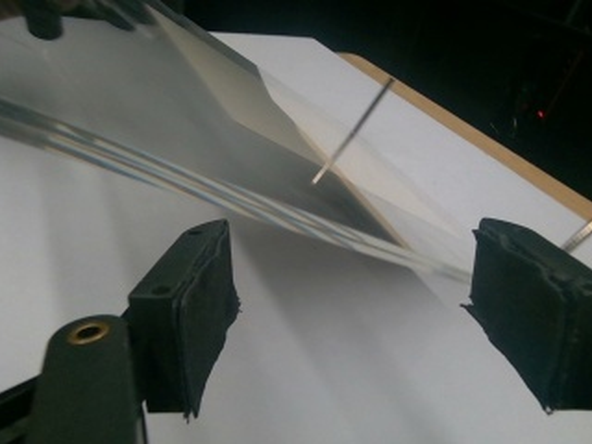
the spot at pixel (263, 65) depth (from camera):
20.9 inches
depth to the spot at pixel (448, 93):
63.0 inches
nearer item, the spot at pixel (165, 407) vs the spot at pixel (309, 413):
The spot at pixel (165, 407)
